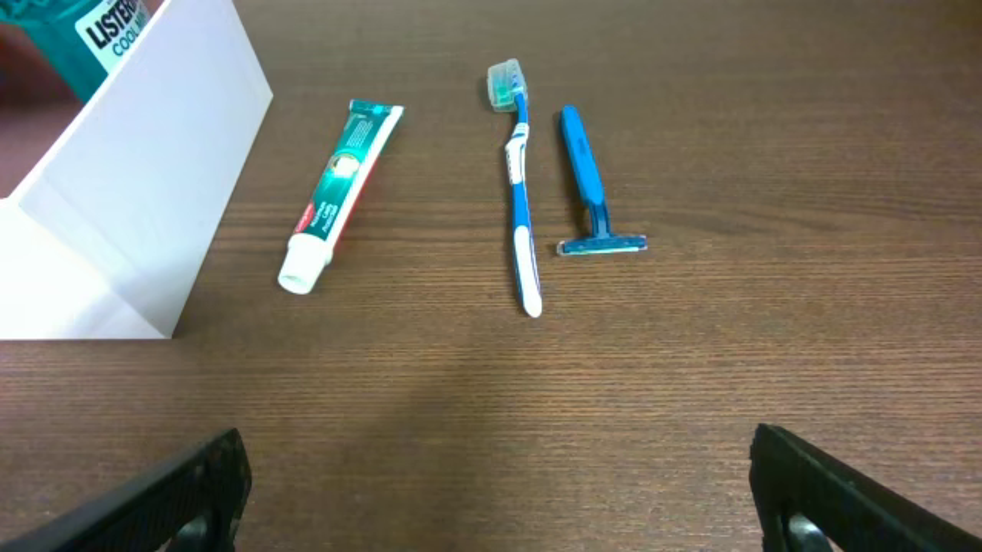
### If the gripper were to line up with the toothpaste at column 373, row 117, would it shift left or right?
Left.

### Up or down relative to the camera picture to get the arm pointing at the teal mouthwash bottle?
Up.

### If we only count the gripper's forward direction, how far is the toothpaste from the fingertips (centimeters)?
Roughly 25.0 centimeters.

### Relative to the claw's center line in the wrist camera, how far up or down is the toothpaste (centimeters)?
3.2 centimeters up.

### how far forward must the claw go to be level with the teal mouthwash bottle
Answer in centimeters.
Roughly 16.5 centimeters.

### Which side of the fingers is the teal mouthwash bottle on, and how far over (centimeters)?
17.5 centimeters left.

